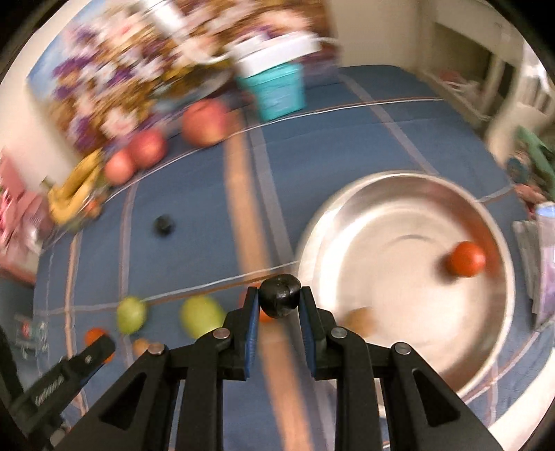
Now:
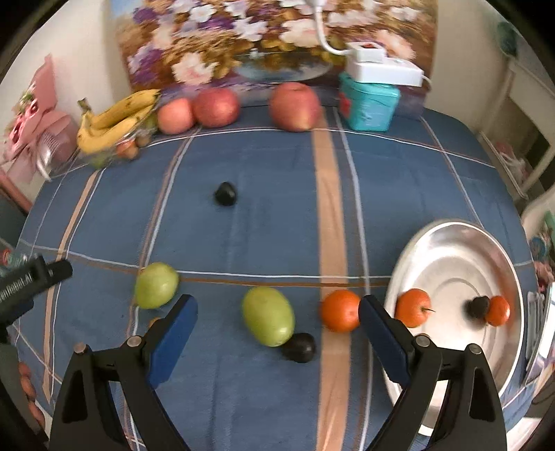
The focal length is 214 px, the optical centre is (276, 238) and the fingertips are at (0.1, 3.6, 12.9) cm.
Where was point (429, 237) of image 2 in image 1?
[344, 205]
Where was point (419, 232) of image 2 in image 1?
[325, 205]
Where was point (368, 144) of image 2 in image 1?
[283, 129]
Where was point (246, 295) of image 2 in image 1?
[182, 306]
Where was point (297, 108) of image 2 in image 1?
[203, 126]
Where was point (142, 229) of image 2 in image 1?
[117, 273]
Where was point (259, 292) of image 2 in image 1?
[191, 302]
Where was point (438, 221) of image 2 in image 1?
[351, 184]
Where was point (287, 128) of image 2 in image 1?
[203, 146]
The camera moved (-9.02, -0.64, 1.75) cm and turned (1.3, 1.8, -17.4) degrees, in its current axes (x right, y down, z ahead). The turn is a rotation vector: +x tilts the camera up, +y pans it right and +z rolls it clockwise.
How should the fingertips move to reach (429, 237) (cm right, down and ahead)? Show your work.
Match in image 1: (344, 205)
Lens distortion: too large to triangulate
Depth by eye ≈ 17.4 cm
Right of the camera ≈ 15.3 cm
Down from the camera ≈ 0.0 cm
From the fingertips = (right, down, depth) - fingertips = (15.3, 0.0, 17.4) - (0.1, 3.6, 12.9) = (15.2, -3.6, 4.5) cm
Between the fingers? no
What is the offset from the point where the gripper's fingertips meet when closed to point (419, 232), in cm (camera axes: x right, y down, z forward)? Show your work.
Match in image 1: (325, 205)
Lens distortion: too large to triangulate
Depth by eye ≈ 17.2 cm
Right of the camera ≈ 13.8 cm
Down from the camera ≈ -0.5 cm
From the fingertips = (right, down, depth) - fingertips = (13.8, -0.5, 17.2) - (0.1, 3.6, 12.9) = (13.7, -4.1, 4.3) cm
Between the fingers? no
